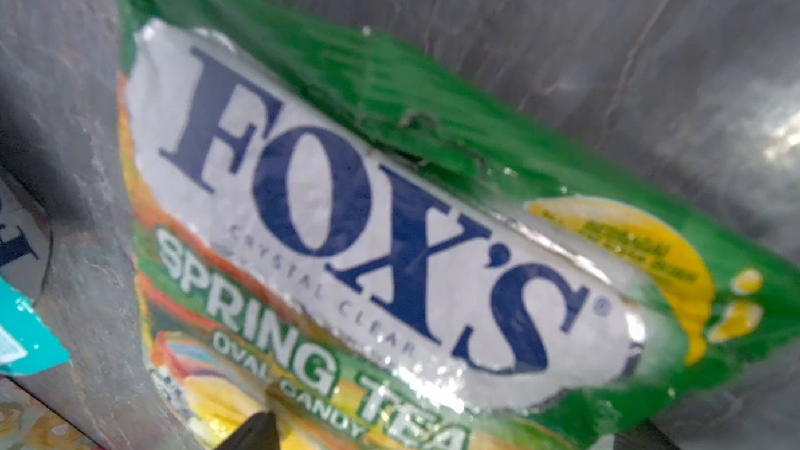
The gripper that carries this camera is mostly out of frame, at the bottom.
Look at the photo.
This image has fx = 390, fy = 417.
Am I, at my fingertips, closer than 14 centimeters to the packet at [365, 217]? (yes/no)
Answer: yes
